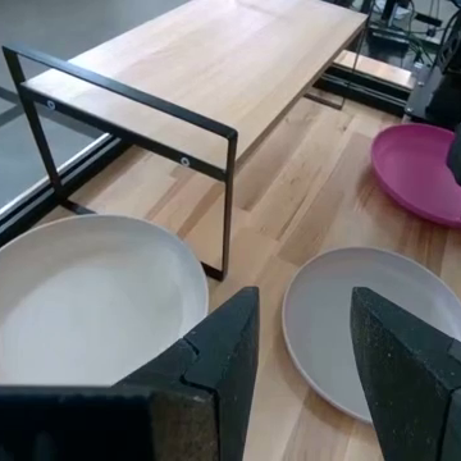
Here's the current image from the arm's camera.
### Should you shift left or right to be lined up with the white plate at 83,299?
left

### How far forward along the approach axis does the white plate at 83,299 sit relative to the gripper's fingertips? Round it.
9 inches

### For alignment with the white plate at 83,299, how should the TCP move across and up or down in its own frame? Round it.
7 inches to the left / 5 inches down

